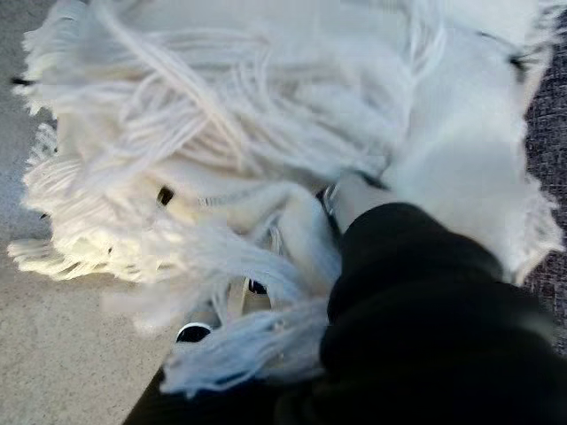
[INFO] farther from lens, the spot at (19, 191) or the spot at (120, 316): the spot at (120, 316)
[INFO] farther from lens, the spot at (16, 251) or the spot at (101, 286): the spot at (101, 286)
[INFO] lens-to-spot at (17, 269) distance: 24.9 centimeters
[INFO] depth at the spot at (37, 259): 25.7 centimeters
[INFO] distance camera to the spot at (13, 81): 25.5 centimeters
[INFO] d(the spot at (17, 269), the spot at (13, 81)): 17.9 centimeters
